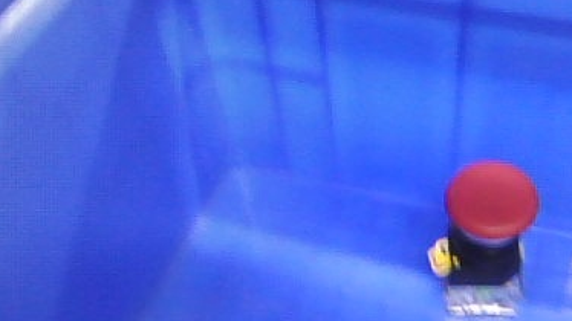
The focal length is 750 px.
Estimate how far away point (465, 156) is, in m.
0.364
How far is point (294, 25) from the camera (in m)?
0.338
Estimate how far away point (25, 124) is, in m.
0.269
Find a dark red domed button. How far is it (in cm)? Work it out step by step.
Pixel: (491, 196)
Opposite edges: (445, 200), (539, 200)
Size in the image = 539 - 445 = 94 px
Actual size ≈ 3.8 cm
Distance from the camera = focal length × actual size / size in the image = 750 × 3.8 / 94 = 30.3 cm
